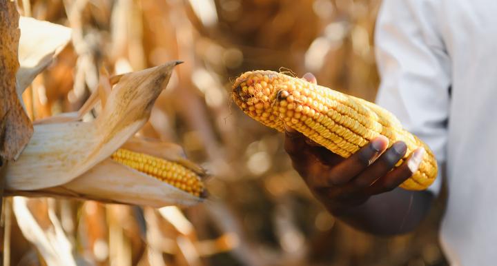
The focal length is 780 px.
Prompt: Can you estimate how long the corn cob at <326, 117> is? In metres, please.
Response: Around 0.179 m.

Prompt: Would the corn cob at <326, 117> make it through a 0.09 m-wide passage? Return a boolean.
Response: True

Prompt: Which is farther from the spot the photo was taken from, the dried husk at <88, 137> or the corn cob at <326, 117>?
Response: The dried husk.

